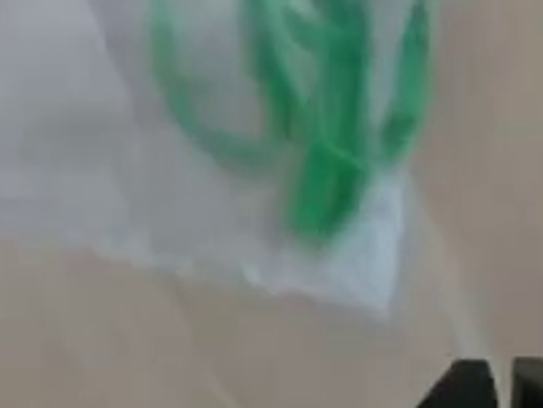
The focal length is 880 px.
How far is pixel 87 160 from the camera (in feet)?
0.539

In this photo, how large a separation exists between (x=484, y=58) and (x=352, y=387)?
7.0cm

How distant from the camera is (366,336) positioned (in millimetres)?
167

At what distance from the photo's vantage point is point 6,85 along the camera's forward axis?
0.164m

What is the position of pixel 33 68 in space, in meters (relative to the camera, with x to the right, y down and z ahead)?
(-0.041, -0.024, 0.164)

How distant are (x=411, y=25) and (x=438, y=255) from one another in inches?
1.77

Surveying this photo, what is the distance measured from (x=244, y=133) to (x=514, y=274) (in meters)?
0.059

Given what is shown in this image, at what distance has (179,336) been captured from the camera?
16.4 cm

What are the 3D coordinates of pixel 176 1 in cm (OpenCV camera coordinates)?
(-1.6, -3.7, 16.7)

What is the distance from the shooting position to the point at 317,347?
16.6 cm

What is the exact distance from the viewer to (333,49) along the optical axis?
0.554 ft

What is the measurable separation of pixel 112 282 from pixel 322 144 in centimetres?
4.6

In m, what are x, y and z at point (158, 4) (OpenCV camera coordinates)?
(-0.020, -0.036, 0.167)

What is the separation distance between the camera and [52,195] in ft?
0.536

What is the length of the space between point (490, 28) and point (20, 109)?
0.293ft

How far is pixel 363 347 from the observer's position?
0.546 ft

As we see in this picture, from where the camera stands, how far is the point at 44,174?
0.164 m

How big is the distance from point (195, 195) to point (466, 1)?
0.065 meters
